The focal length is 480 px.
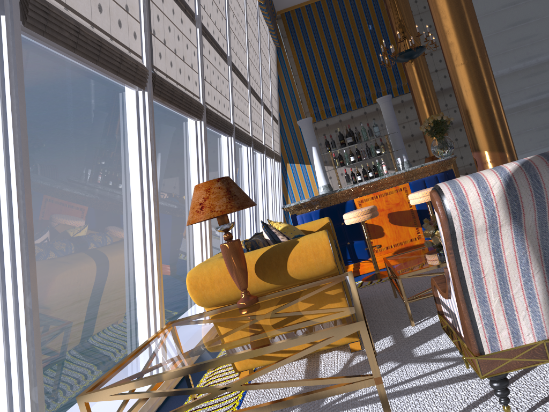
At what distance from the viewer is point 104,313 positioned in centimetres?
2015

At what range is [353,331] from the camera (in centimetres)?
186

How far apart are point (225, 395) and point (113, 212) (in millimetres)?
19104

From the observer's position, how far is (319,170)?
274 inches

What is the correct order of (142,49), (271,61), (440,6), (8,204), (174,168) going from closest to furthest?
1. (8,204)
2. (142,49)
3. (440,6)
4. (271,61)
5. (174,168)

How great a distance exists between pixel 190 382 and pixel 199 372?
689mm

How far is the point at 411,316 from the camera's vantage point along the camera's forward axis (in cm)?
330

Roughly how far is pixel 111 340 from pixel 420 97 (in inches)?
651

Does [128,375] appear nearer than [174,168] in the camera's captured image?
Yes

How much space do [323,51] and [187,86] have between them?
328 inches

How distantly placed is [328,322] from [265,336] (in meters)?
0.48

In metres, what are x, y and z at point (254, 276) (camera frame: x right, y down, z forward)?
(-0.19, 0.41, 3.01)

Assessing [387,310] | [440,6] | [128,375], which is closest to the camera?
[387,310]

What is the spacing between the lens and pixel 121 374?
522 cm

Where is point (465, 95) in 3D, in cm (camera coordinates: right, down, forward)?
(225, -144, 592)

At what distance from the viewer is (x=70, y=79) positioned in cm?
2201

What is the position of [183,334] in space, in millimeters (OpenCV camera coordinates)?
(-676, 826, 3183)

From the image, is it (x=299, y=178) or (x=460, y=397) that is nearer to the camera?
(x=460, y=397)

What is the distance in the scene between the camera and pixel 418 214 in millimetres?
5759

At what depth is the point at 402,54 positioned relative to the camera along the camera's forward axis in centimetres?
871

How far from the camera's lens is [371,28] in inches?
470

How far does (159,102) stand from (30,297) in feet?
7.48

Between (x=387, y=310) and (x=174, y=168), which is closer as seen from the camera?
(x=387, y=310)
